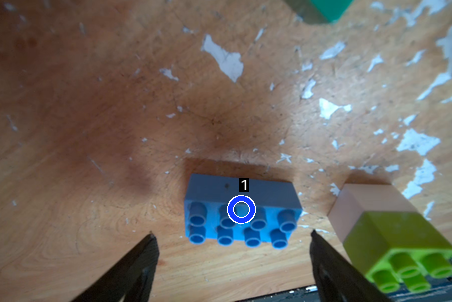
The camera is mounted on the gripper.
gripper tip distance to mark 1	2 centimetres
